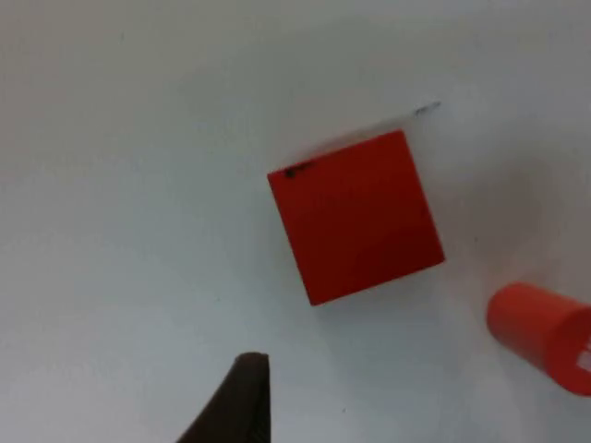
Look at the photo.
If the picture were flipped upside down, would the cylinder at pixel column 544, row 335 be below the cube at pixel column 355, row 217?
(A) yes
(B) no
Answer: (B) no
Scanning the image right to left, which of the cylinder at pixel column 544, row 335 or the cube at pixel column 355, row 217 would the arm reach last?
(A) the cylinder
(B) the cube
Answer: (B) the cube
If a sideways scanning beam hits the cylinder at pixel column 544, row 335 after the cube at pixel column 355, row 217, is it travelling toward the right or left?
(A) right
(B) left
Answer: (A) right
